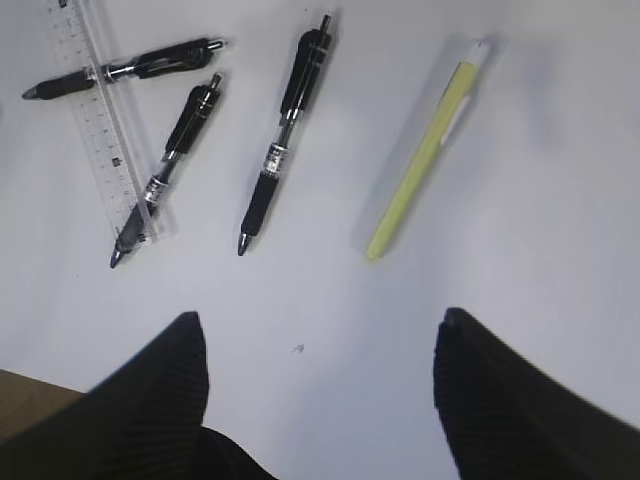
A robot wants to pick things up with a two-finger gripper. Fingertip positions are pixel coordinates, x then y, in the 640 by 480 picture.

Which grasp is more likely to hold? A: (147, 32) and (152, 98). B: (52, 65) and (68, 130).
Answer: A

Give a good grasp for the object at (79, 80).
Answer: [[131, 35], [150, 104]]

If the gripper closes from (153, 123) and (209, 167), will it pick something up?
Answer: Yes

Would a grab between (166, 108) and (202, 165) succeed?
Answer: Yes

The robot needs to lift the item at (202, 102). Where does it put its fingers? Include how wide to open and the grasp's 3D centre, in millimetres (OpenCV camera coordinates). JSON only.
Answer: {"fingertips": [[151, 132], [210, 166]], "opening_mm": 46, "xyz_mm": [-88, -45, 308]}

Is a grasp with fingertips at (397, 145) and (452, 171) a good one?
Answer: Yes

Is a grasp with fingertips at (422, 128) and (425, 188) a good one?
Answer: No

